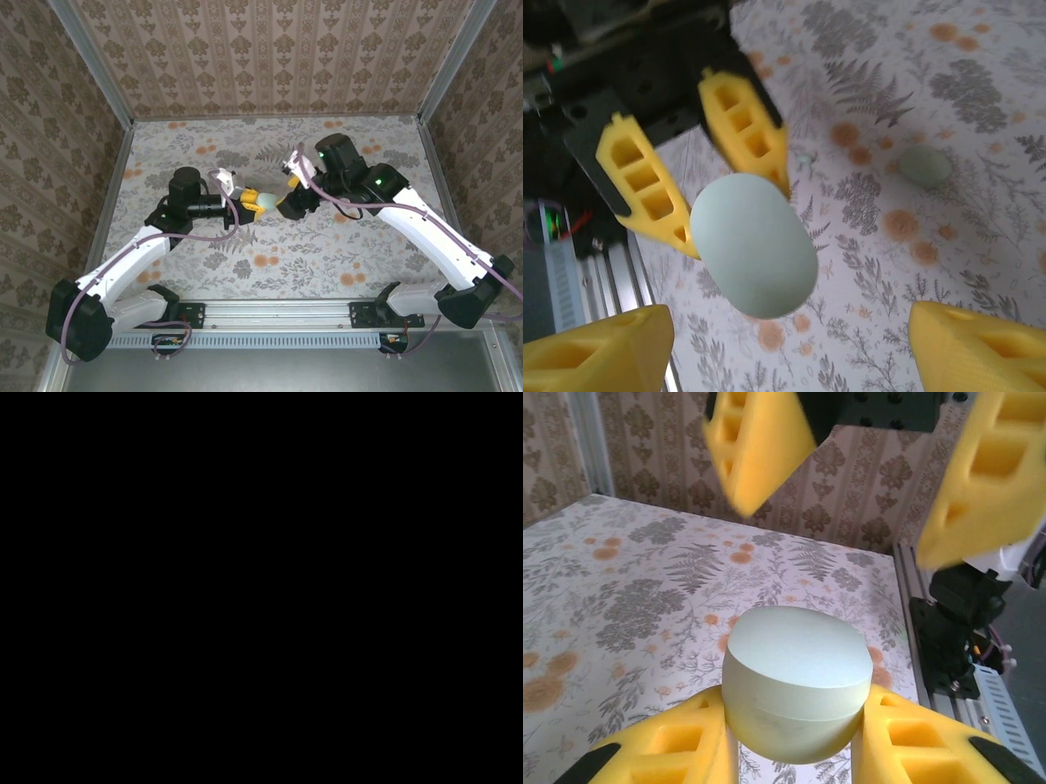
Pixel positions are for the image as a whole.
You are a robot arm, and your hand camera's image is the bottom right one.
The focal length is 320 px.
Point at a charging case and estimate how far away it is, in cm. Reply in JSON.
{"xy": [792, 686], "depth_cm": 6.7}
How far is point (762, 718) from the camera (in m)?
0.07
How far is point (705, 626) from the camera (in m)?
0.46
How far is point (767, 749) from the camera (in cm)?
7.2
